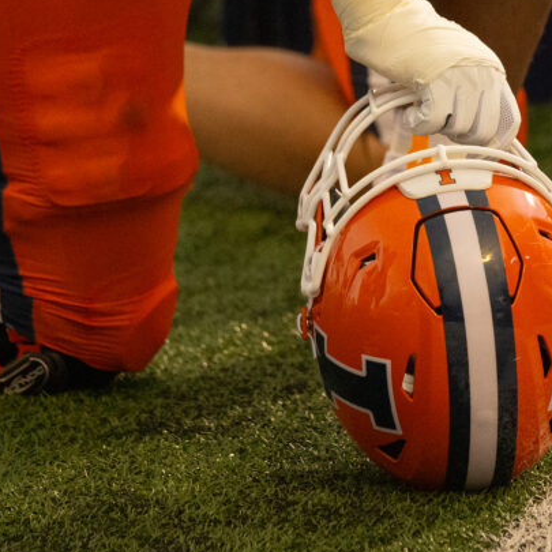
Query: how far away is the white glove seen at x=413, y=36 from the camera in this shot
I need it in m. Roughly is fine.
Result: The white glove seen at x=413, y=36 sits about 1.5 meters away.
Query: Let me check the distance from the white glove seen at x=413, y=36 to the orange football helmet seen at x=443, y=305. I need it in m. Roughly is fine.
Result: Roughly 0.2 meters.
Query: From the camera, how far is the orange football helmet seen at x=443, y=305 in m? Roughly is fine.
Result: Roughly 1.5 meters.
